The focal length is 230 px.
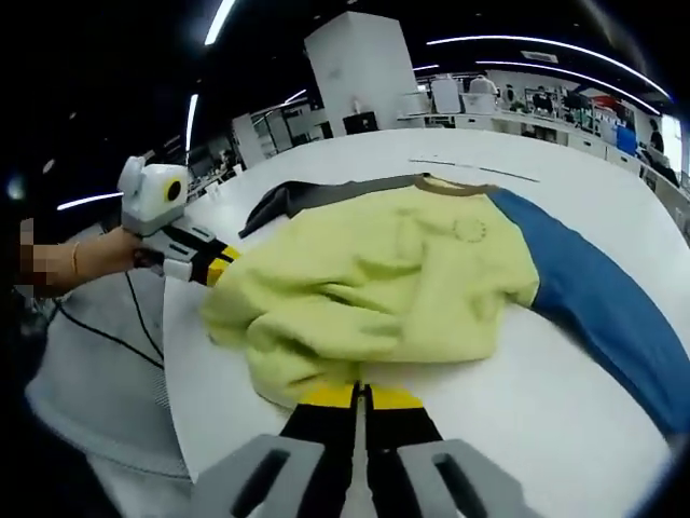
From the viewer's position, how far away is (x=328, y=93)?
2.444 m

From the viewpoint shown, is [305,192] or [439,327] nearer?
[439,327]

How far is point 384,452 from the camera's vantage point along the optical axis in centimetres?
5.7

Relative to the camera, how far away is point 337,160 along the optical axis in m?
0.633

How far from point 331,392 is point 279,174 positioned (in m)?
0.823

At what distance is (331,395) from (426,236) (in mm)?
159

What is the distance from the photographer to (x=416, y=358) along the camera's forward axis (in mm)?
110

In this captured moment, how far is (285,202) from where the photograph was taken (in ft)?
1.212

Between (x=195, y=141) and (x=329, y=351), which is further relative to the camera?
(x=195, y=141)

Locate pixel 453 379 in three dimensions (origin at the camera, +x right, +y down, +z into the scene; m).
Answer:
(0.055, 0.058, 0.112)

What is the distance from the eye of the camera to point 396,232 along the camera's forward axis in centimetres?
21.5

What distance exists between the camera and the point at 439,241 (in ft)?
0.608

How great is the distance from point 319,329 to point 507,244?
0.550 ft

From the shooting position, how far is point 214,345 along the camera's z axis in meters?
0.184

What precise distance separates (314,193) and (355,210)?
128 mm

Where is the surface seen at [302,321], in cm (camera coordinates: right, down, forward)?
(-3.3, 2.7, 13.6)

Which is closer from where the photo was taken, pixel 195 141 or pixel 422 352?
pixel 422 352

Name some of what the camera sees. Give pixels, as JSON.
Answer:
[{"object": "cable", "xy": [108, 336]}]
